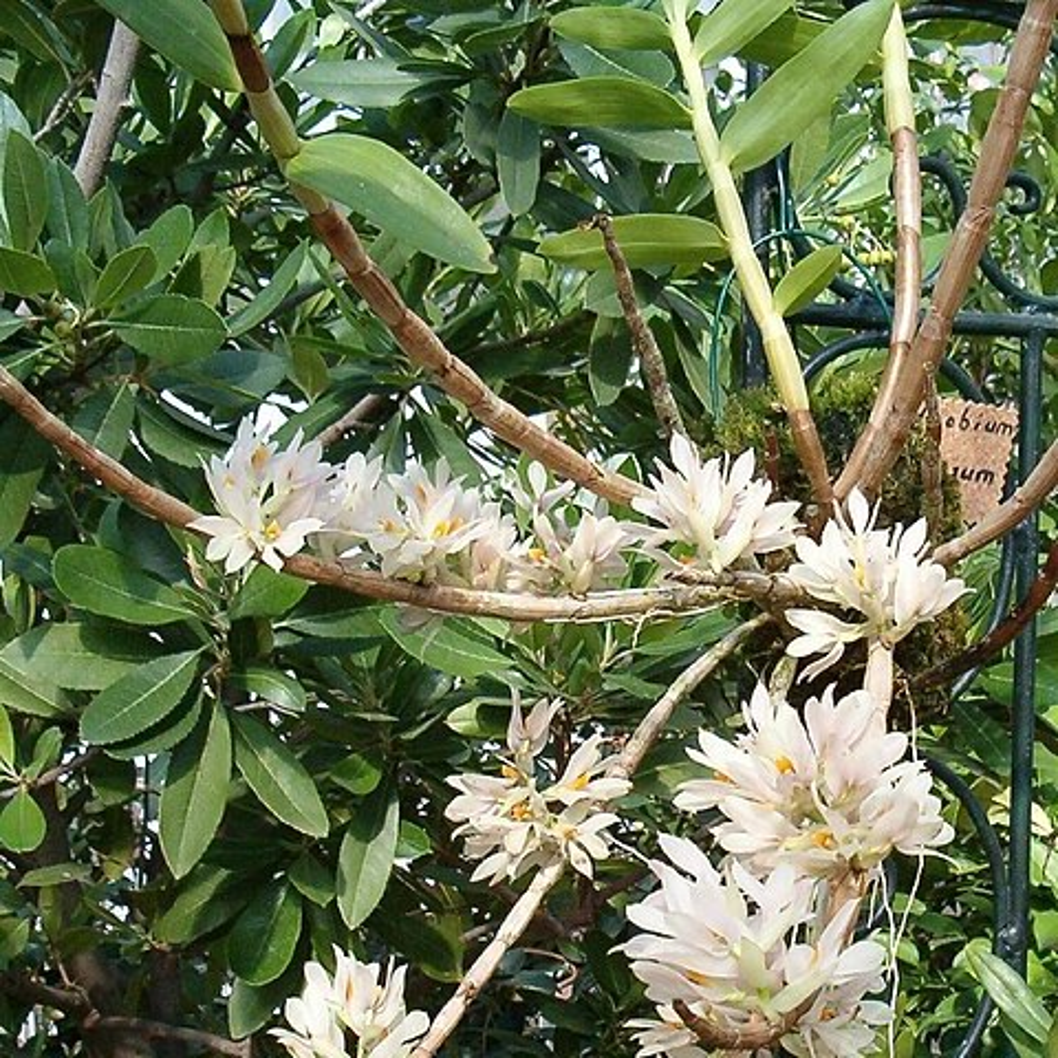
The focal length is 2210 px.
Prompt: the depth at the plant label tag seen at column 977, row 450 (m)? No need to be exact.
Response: 1.29 meters

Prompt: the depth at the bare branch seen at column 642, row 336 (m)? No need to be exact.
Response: 1.07 meters

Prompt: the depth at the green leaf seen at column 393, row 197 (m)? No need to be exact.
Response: 0.88 meters

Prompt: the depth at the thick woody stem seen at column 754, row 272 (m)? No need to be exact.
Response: 1.12 meters

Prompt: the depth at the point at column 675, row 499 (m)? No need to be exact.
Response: 0.98 meters

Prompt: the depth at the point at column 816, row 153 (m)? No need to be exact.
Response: 1.59 meters

